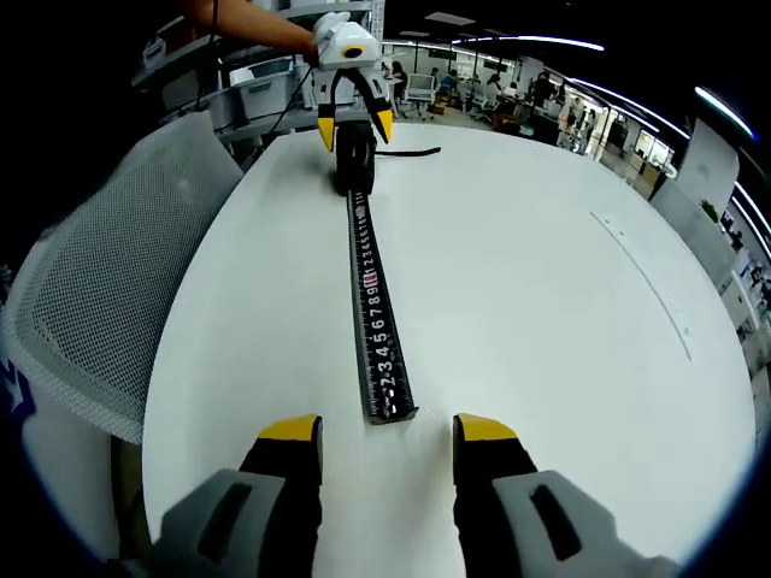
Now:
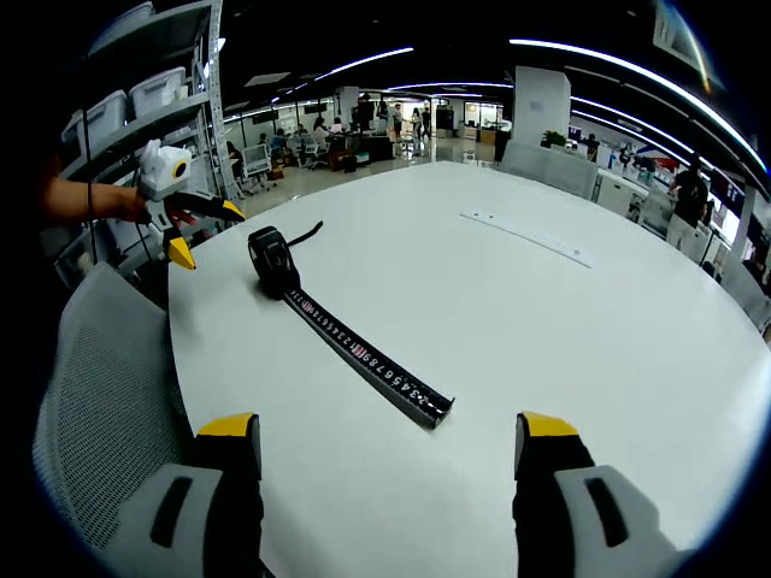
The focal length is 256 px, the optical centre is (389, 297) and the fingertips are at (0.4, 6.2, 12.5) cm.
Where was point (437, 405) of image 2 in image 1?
[397, 407]
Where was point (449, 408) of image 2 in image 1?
[406, 416]
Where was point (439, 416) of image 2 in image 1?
[384, 420]
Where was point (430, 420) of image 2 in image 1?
[373, 418]
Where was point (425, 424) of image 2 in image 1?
[369, 416]
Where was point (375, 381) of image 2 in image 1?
[359, 326]
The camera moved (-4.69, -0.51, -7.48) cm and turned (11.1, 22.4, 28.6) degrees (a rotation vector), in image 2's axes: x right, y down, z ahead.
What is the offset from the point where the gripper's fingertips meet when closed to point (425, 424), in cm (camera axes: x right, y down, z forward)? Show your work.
Match in image 1: (369, 416)
Lens distortion: too large to triangulate
Depth by eye ~ 18.8 cm
Right of the camera ~ 2.9 cm
Down from the camera ~ 10.3 cm
From the fingertips = (right, down, depth) - fingertips = (2.9, 10.3, 18.8) - (0.4, 6.2, 12.5) = (2.5, 4.1, 6.3) cm
Between the fingers? no
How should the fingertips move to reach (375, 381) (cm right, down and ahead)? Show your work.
Match in image 1: (359, 326)
Lens distortion: small
Corrected for the turn = (359, 326) rotated by (-11.1, -22.4, -28.6) degrees = (282, 424)
Shift in x = 282 - 375 = -93 px
Pixels from centre = 282 - 389 = -107 px
Depth = (focal length * move right - pixels from centre * move ahead) / shift = (256 * (-4.69) - (-107) * (-7.48)) / (-93) = (-1200.64 - 800.36) / (-93) = -2001 / (-93) = 21.5 cm
Right of the camera ~ -1.3 cm
Down from the camera ~ 7.3 cm
From the fingertips = (right, down, depth) - fingertips = (-1.3, 7.3, 21.5) - (0.4, 6.2, 12.5) = (-1.7, 1.1, 9.0) cm
Between the fingers? no
